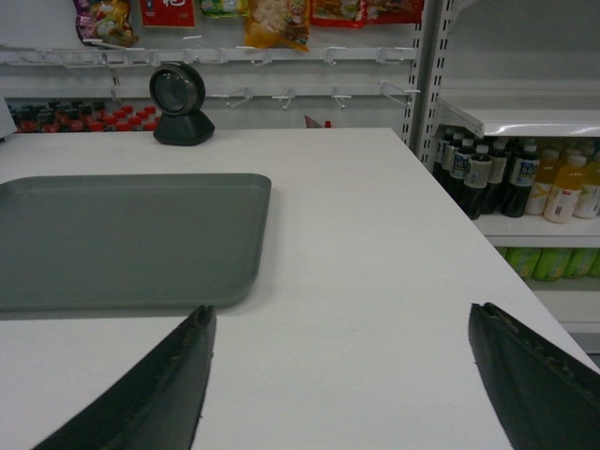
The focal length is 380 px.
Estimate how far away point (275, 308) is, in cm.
30.3
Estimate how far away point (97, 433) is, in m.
0.059
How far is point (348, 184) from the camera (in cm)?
53.0
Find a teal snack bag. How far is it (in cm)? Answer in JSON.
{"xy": [553, 262], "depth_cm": 120.3}
